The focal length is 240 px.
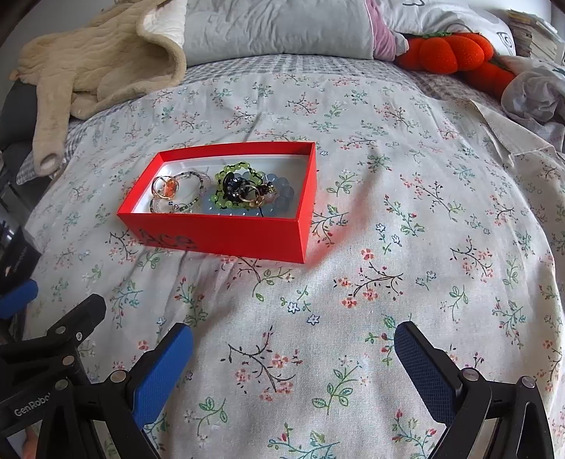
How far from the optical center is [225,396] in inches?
5.30

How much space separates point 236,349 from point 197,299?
57 mm

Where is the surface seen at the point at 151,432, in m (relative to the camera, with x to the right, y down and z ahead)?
(-0.107, 0.153, 0.116)

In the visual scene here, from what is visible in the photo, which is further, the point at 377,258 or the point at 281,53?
the point at 281,53

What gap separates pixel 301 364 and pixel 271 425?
49 millimetres

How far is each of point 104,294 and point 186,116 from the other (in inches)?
14.23

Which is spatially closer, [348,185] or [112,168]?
[348,185]

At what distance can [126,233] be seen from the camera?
0.241 m

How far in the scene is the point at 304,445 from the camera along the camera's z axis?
0.107 meters

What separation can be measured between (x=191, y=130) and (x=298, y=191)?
0.317 meters

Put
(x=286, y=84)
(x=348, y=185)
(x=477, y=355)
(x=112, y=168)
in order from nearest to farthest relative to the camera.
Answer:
(x=477, y=355) < (x=348, y=185) < (x=112, y=168) < (x=286, y=84)

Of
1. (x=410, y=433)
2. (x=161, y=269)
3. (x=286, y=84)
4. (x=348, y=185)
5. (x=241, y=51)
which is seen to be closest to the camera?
(x=410, y=433)

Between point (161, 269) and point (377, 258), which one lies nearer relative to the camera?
point (377, 258)

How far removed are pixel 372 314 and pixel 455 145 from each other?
13.47 inches

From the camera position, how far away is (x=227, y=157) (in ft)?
0.759

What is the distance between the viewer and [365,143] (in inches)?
11.64

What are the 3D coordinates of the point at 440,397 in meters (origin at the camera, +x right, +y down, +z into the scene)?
(0.052, 0.054, 0.052)

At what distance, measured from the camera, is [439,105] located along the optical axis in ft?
1.224

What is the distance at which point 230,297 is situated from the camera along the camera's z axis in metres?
0.179

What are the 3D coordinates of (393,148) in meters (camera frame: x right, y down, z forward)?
(0.146, -0.113, 0.287)

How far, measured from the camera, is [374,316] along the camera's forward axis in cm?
16.5

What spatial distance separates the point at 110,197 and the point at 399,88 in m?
0.537

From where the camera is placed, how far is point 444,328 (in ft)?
0.489
